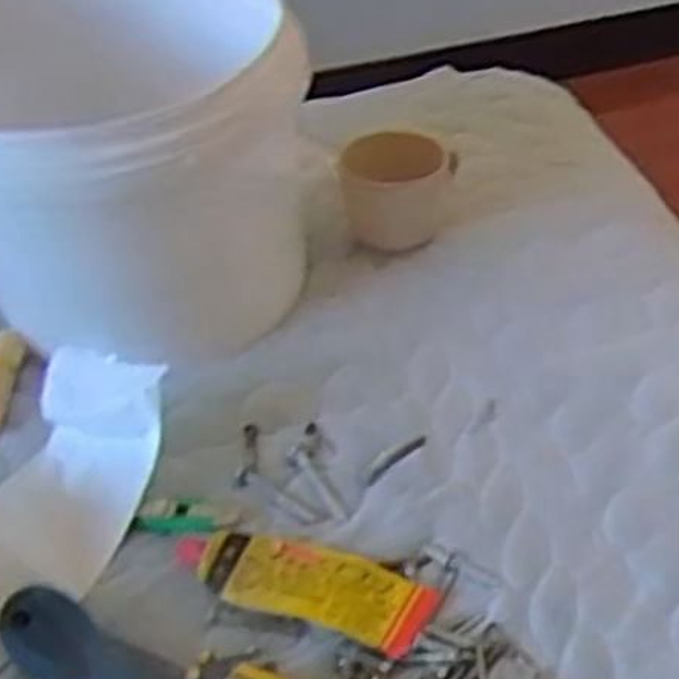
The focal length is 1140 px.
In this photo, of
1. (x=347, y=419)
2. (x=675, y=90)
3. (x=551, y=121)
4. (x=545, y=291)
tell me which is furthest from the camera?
(x=675, y=90)

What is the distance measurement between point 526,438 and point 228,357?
16.3 centimetres

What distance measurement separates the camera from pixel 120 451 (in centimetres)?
54.2

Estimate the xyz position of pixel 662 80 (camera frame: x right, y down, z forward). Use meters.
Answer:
(0.527, -0.423, 1.832)

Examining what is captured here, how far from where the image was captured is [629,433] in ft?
1.77

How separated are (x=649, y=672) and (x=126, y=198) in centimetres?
30.4

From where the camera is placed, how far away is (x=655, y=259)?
2.105 ft

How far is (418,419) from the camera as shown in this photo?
560mm

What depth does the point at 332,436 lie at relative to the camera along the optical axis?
558 mm

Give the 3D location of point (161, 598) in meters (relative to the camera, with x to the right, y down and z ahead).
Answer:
(-0.077, 0.113, 0.499)

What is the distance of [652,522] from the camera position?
0.50 metres

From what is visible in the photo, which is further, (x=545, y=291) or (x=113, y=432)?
(x=545, y=291)

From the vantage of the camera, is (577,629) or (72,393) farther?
(72,393)

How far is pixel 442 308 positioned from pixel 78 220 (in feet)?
0.66

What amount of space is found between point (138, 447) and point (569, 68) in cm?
145.5

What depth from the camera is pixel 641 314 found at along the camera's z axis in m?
0.61

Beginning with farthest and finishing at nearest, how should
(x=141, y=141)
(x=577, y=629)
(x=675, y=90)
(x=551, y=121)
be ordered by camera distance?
(x=675, y=90)
(x=551, y=121)
(x=141, y=141)
(x=577, y=629)

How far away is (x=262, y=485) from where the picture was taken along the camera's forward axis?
1.761 ft

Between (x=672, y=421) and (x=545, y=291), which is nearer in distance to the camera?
(x=672, y=421)

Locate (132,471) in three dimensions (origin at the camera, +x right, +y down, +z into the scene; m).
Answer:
(-0.096, 0.062, 0.540)

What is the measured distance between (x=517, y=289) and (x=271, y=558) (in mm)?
223

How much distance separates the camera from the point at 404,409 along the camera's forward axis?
56.8 cm

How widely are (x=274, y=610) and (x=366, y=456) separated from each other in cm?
9.9
